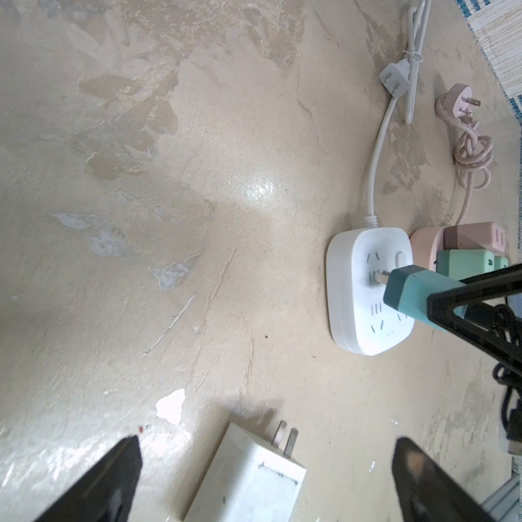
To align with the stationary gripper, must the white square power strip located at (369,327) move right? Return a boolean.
False

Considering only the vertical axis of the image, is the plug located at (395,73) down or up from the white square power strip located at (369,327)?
Up.

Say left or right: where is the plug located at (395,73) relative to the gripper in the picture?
Right.

